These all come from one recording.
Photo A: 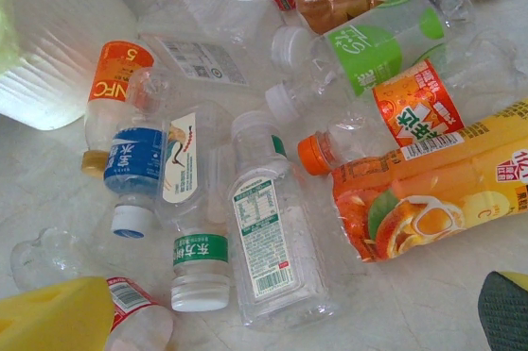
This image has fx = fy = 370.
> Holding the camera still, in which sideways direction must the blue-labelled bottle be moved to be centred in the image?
Right.
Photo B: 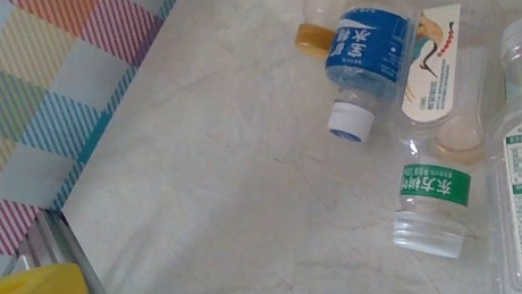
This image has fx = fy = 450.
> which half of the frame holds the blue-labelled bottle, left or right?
Right.
